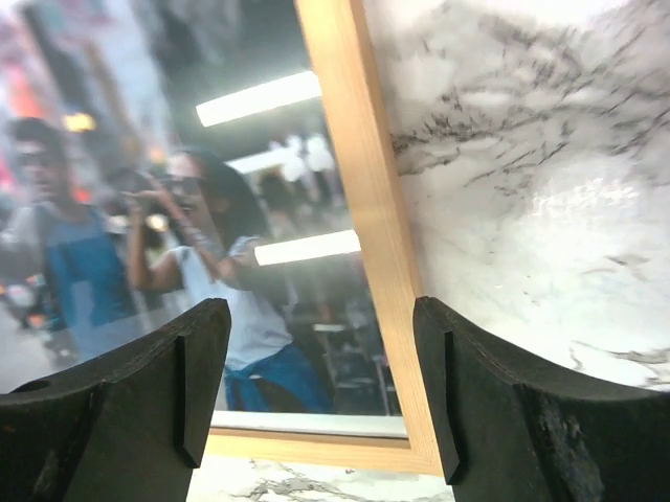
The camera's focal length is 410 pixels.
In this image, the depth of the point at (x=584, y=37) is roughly 0.147 m.
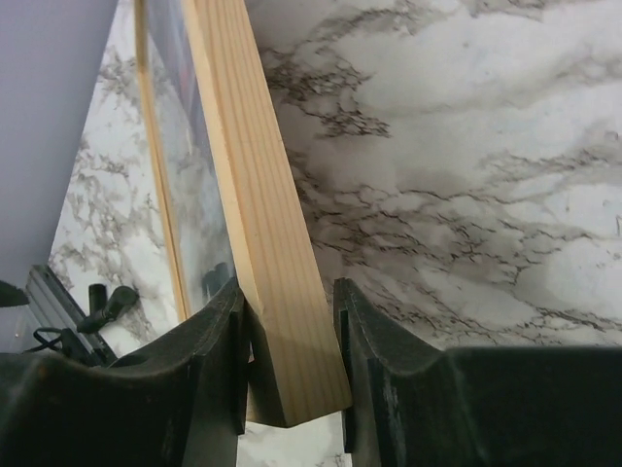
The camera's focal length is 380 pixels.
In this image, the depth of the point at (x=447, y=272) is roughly 0.266 m.
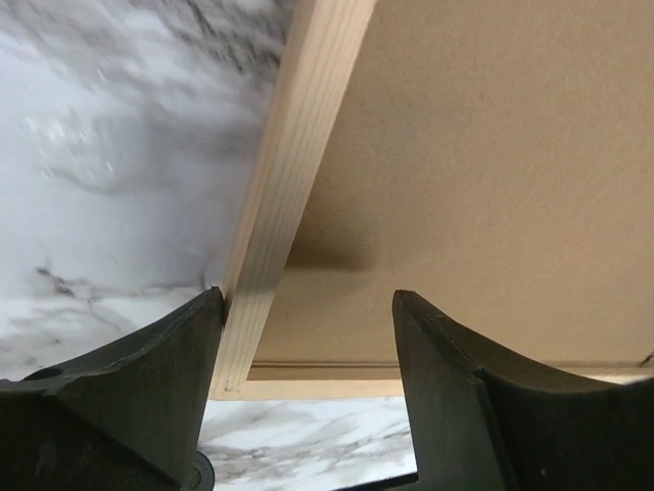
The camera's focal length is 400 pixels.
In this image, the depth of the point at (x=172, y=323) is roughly 0.105 m.
